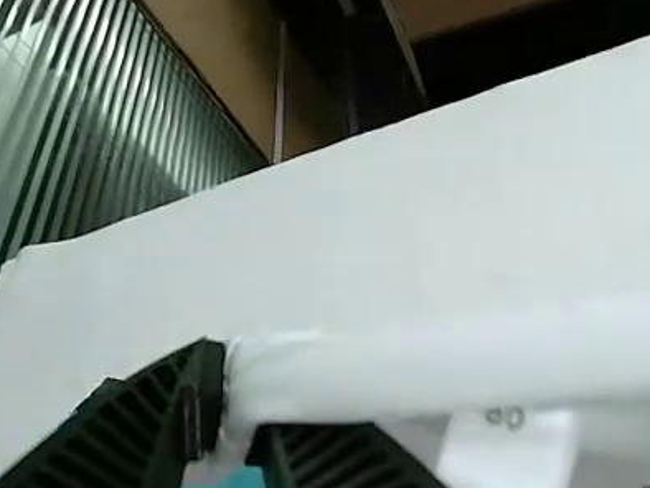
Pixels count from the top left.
is the spot at pixel (317, 447) closer than 200 millimeters to the camera
Reply YES or NO.
YES
nearer the camera? the spot at pixel (27, 154) or the spot at pixel (368, 162)
Reply in plain English.
Should be the spot at pixel (368, 162).
Distance from the spot at pixel (211, 197) to the spot at pixel (0, 162)? Reply in plain English.
Somewhere around 364 millimeters.
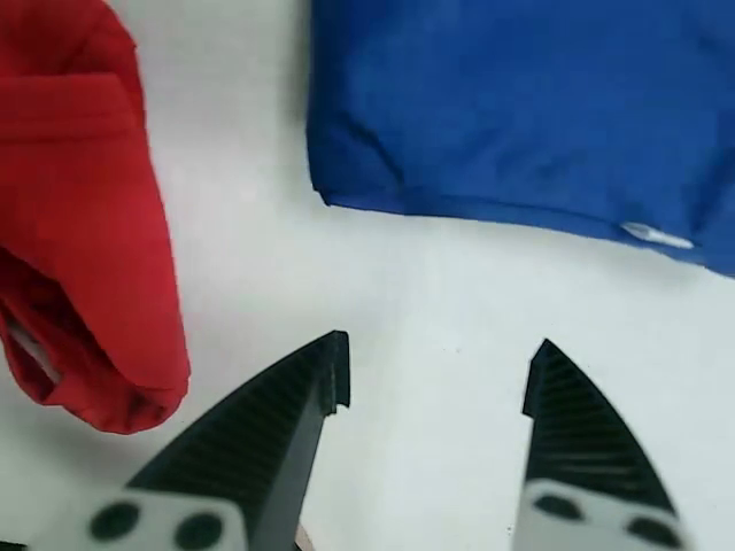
is the blue shirt at (528, 105) closer than 90 millimeters to the camera
Reply YES or NO.
NO
nearer the camera? the spot at pixel (614, 517) or the spot at pixel (716, 318)
Reply in plain English.
Should be the spot at pixel (614, 517).
Distance from the spot at pixel (64, 193) to the spot at pixel (526, 289)? Reply in plain English.
Somewhere around 156 millimeters.
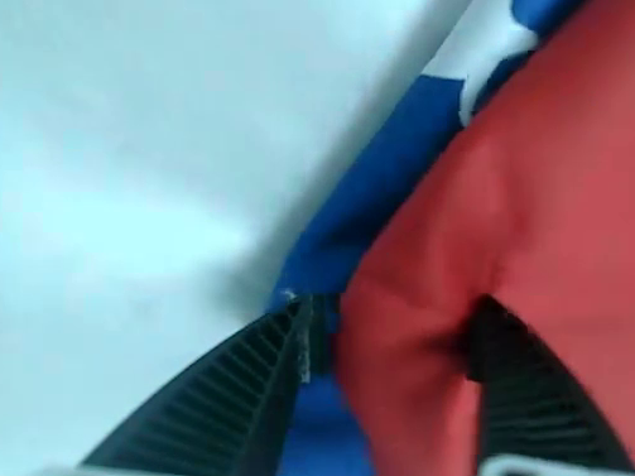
is the folded red cloth shirt at (599, 182) closer than 90 millimeters to the camera
Reply YES or NO.
NO
nearer the camera? the spot at pixel (297, 330) or the spot at pixel (186, 429)
Reply in plain English.
Should be the spot at pixel (186, 429).
Distance from the spot at pixel (277, 158) to the folded red cloth shirt at (599, 182)? Reply in plain English.
Somewhere around 73 millimeters.
